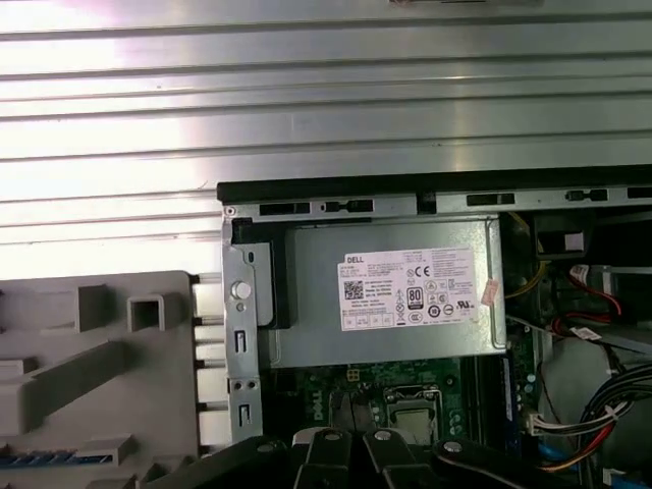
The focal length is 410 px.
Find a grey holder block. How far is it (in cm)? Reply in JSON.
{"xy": [159, 311], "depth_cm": 36.3}
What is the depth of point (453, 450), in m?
0.110
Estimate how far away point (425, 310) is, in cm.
22.5
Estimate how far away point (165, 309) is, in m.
0.334
